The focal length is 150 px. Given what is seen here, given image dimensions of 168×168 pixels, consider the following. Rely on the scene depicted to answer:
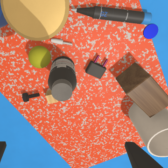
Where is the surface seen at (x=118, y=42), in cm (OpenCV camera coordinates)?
(6.3, -7.7, 28.8)

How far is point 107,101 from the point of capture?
34.8 cm

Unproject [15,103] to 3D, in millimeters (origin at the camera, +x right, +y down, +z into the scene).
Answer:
(-155, 45, 325)

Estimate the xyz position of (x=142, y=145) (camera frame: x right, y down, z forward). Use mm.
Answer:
(156, 168, 427)

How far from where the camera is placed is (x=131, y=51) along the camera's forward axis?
299 millimetres

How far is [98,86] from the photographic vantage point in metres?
0.327

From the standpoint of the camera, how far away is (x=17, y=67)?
0.942ft

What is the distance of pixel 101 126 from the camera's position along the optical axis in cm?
38.1

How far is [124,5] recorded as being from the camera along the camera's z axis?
260 mm

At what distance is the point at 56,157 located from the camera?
1.380 feet

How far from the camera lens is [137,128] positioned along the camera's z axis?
0.325m

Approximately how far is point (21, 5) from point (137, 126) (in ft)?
0.975

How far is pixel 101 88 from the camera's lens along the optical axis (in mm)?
330
